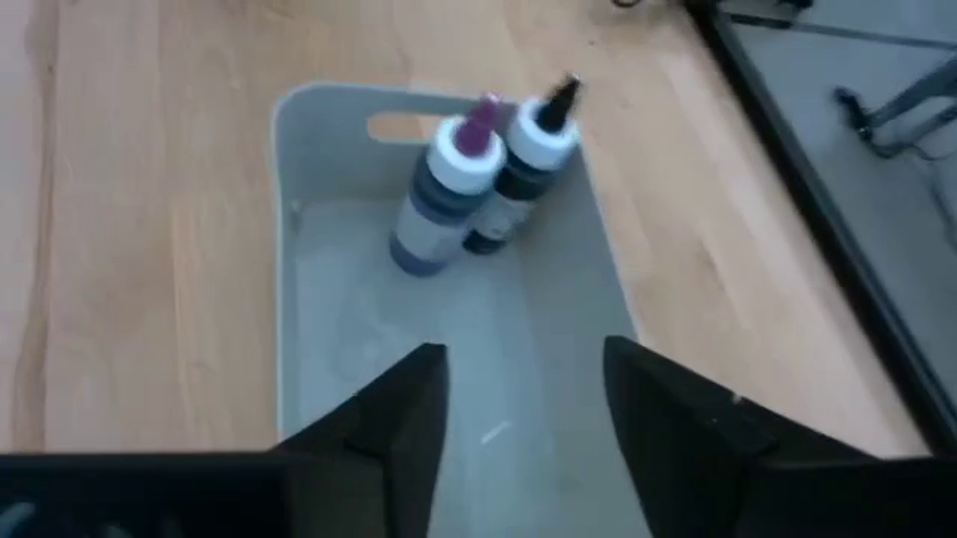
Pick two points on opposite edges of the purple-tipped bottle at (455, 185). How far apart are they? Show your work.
Physical size ≈ 3.0 cm
Endpoints: (417, 167), (483, 199)
Apparent size = √((483 - 417)² + (199 - 167)²) = 73 px
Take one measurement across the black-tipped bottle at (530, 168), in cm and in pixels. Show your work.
Physical size ≈ 2.3 cm
Endpoints: (508, 155), (554, 183)
Apparent size = √((554 - 508)² + (183 - 155)²) = 54 px
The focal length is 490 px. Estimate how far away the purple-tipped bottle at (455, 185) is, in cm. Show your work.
Depth = focal length × physical size / apparent size = 490 × 3.0 / 73 = 20.1 cm
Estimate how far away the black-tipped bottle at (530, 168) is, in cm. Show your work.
Depth = focal length × physical size / apparent size = 490 × 2.3 / 54 = 20.9 cm
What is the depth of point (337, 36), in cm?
31.6
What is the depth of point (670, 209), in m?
0.342
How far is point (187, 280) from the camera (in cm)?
22.8
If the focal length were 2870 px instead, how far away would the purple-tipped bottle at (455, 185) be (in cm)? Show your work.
Depth = focal length × physical size / apparent size = 2870 × 3.0 / 73 = 117.9 cm
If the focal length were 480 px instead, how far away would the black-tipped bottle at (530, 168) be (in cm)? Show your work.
Depth = focal length × physical size / apparent size = 480 × 2.3 / 54 = 20.4 cm
